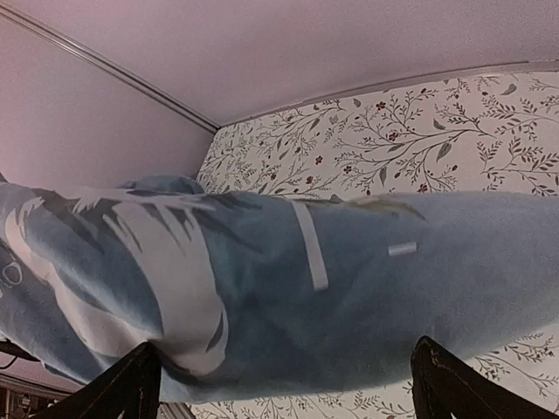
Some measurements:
<question>What's the camera's distance to the point at (355, 125)? In inches, please.</question>
<answer>19.2 inches</answer>
<question>Distance from camera: which is greater, the point at (284, 49) or the point at (391, 15)?</question>
<answer>the point at (284, 49)</answer>
<question>Has the point at (378, 189) got more than 30 inches of space between it and the camera? Reply YES or NO.</question>
<answer>NO</answer>
<question>Looking at this photo, would you say the point at (378, 61) is nearer to the camera than the point at (100, 388)? Reply YES or NO.</question>
<answer>NO</answer>
<question>please estimate depth for the point at (416, 83)
In inches, please.</question>
<answer>16.6 inches</answer>
<question>What's the straight distance from the point at (378, 61) over to the point at (284, 49)? In inches, please.</question>
<answer>6.9 inches</answer>
